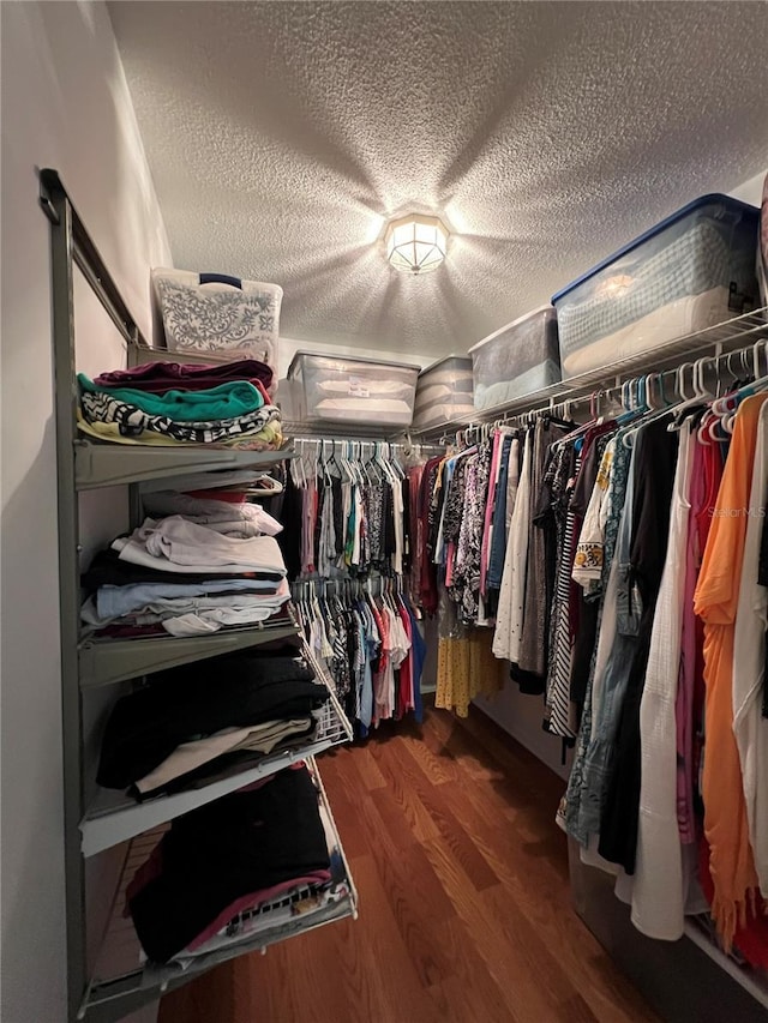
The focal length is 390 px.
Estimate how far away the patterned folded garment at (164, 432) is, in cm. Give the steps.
Edges: (78, 414), (281, 432)
Real size ≈ 36.5 cm
Size in the image = sqrt((281 - 78)^2 + (432 - 414)^2) = 204 px
Depth = focal length * real size / size in the image = 390 * 36.5 / 204 = 69.8 cm
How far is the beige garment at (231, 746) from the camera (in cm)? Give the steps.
Edges: (135, 783), (311, 723)
Real size ≈ 35.7 cm
Size in the image = sqrt((311 - 135)^2 + (783 - 723)^2) = 186 px
Depth = focal length * real size / size in the image = 390 * 35.7 / 186 = 74.9 cm
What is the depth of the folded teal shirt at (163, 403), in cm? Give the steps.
Edges: (81, 396), (264, 403)
Real size ≈ 34.2 cm
Size in the image = sqrt((264 - 81)^2 + (403 - 396)^2) = 183 px
Depth = focal length * real size / size in the image = 390 * 34.2 / 183 = 72.9 cm
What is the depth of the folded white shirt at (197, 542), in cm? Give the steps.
Edges: (111, 545), (283, 559)
Real size ≈ 36.1 cm
Size in the image = sqrt((283 - 111)^2 + (559 - 545)^2) = 173 px
Depth = focal length * real size / size in the image = 390 * 36.1 / 173 = 81.4 cm
